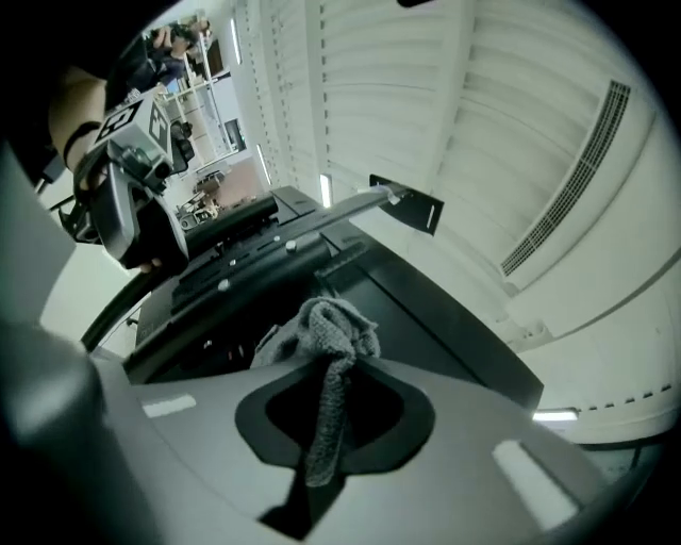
**Measure how much further back the surface at [282, 230] is relative to the cloth at [325, 329]. Measure in m.**
0.205 meters.

**how far away is the surface at [268, 229] from the camera in this shot
Measure in m.**
0.313 meters.

**How far away does the surface at [201, 299] sit from the point where this was shot? Measure in m.**
0.152 meters.

**Under 0.12 meters from the camera, the surface at [236, 291]? (Y/N)**
N.

